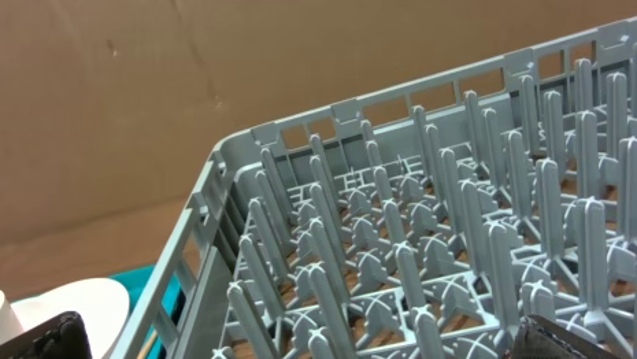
The distance of pixel <497, 82> from the cardboard wall at <140, 67> is about 0.442 metres.
The Euclidean distance from pixel <506, 78> to pixel <166, 6> measures 0.402 metres.
The camera is separated from the cardboard wall at <140, 67> by 0.567 metres.
Pixel <162, 310> lies at roughly 0.281 metres from the camera.
Pixel <129, 69> lies at a distance from pixel <162, 310> of about 0.395 metres.
